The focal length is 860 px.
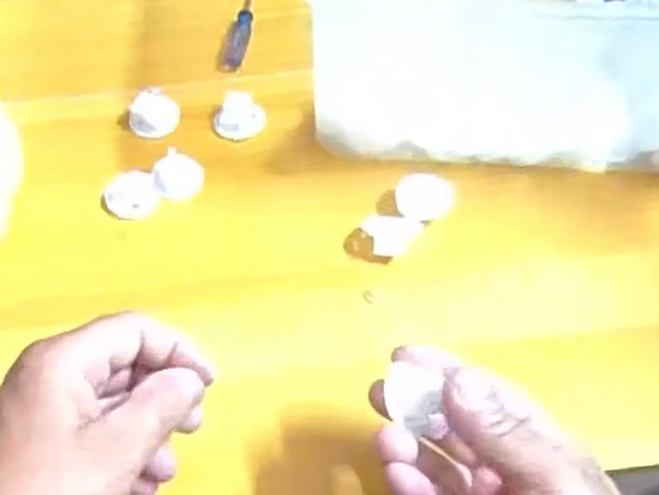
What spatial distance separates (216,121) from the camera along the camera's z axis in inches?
22.08

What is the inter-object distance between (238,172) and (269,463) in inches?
7.46

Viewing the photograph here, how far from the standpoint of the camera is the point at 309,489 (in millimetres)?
442

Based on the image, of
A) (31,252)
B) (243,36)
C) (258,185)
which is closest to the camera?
(31,252)

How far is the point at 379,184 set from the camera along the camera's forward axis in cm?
55.1

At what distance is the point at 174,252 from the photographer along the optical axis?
51.7cm

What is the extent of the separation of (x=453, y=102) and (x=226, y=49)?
15.7 centimetres

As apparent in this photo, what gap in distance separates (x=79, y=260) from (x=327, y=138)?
0.176 m

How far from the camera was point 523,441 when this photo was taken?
35.9cm

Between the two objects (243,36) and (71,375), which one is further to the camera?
(243,36)

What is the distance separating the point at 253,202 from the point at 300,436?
15.4cm

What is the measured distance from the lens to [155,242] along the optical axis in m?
0.515

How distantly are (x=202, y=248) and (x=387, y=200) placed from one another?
0.382 feet

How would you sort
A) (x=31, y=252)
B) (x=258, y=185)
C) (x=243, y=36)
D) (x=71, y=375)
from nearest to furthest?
(x=71, y=375) → (x=31, y=252) → (x=258, y=185) → (x=243, y=36)

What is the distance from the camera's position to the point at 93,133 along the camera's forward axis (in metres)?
0.537

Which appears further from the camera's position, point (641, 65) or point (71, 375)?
point (641, 65)

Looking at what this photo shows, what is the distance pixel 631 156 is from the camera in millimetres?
575

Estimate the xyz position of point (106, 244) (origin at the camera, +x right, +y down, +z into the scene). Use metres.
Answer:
(-0.134, -0.002, 0.505)

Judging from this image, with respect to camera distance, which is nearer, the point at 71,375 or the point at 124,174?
the point at 71,375

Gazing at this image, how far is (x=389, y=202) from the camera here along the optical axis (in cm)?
54.3

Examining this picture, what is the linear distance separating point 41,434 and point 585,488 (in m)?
0.207

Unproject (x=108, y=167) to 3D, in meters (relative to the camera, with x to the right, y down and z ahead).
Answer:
(-0.137, -0.050, 0.523)

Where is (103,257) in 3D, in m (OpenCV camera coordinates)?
(-0.135, 0.006, 0.501)
